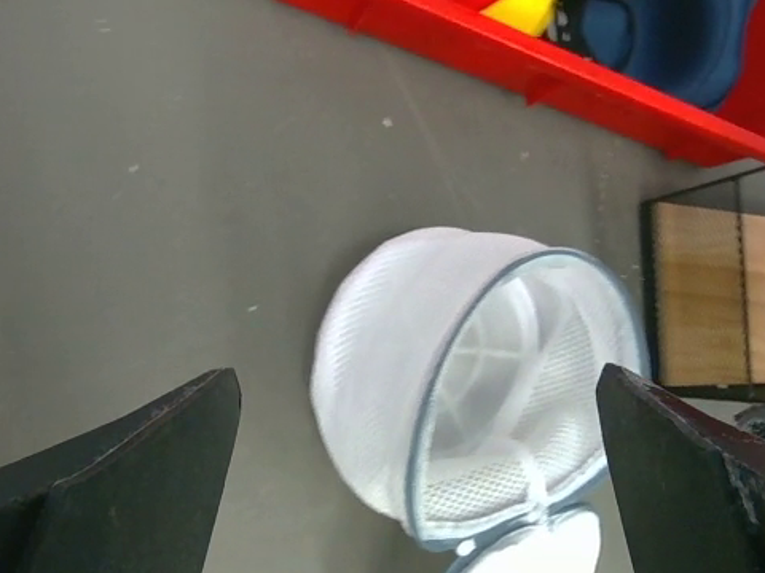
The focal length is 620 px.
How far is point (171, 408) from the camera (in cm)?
11.4
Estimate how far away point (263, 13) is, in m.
0.405
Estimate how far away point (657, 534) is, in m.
0.112
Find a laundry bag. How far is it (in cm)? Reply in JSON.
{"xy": [483, 406], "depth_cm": 43.5}
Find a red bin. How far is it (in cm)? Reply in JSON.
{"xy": [759, 123], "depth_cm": 51.7}
